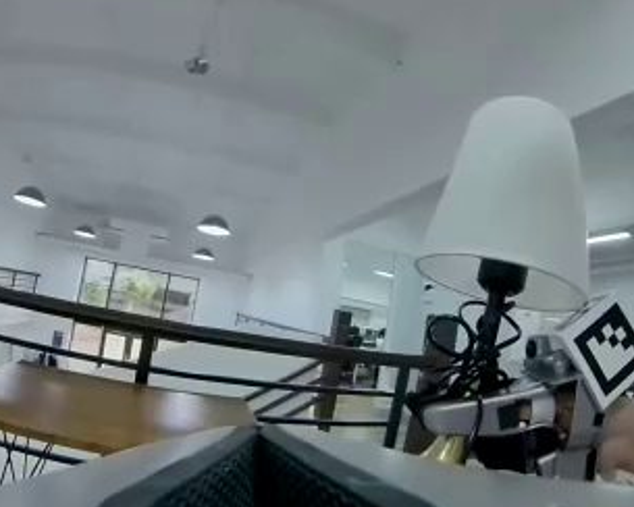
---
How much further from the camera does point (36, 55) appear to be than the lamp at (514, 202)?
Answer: 2.20 m
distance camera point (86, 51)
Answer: 2.56 m
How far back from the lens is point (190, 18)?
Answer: 2.35 m
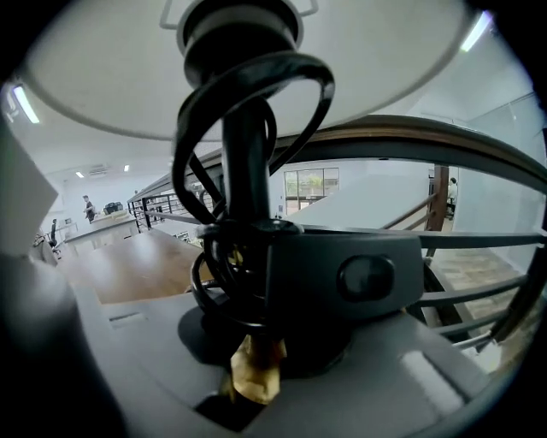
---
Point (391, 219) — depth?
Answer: 1.22 m
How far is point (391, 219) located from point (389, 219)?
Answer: 0.03 m
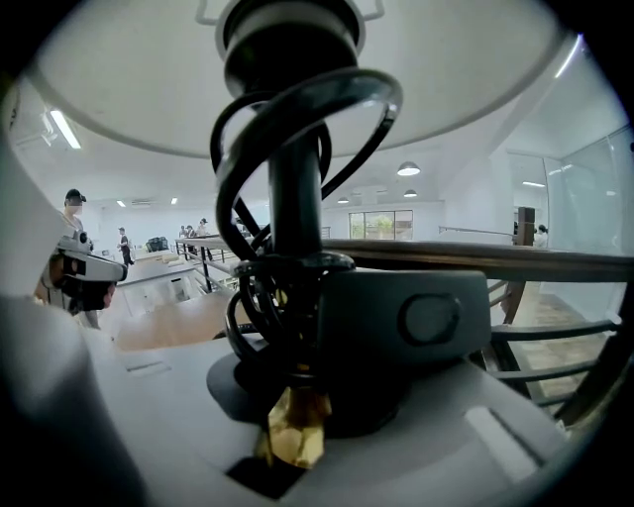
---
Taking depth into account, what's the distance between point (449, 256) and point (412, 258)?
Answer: 0.08 m
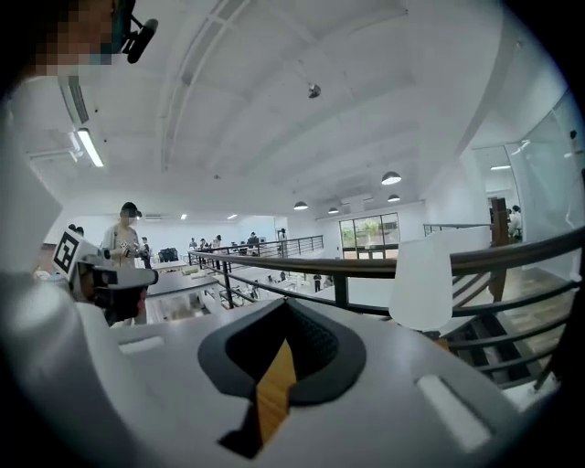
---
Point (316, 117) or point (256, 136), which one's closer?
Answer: point (316, 117)
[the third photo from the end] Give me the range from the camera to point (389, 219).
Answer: 1.24 m
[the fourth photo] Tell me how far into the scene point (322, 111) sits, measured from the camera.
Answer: 2.24 m
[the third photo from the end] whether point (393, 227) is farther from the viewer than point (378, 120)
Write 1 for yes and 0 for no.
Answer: 1
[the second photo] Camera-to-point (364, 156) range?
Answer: 0.20 m
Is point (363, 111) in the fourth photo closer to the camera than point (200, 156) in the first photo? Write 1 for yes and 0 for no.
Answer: 1
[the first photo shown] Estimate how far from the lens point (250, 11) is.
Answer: 2.33 m
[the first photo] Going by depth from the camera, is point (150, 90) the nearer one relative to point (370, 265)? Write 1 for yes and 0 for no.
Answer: 1
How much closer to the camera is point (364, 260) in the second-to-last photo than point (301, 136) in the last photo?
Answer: 2.63 m
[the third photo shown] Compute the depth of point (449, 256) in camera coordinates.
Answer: 0.26 m
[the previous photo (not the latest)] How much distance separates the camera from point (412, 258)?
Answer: 0.31 m
